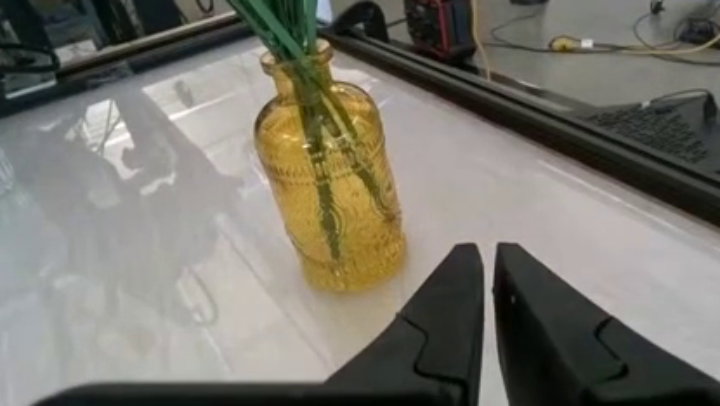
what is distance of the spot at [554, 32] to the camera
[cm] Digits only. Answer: 282.7
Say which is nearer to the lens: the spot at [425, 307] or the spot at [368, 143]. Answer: spot at [425, 307]
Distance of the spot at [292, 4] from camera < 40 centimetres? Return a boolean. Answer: true
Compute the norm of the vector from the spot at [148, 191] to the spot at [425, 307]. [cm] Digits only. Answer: 42.4
